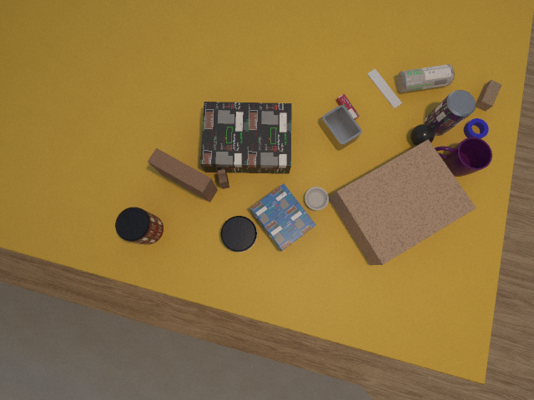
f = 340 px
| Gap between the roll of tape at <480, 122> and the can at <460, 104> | 39 millimeters |
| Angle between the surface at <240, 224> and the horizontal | 0 deg |
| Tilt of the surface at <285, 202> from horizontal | 0 deg |
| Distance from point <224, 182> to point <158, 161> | 151 millimeters |
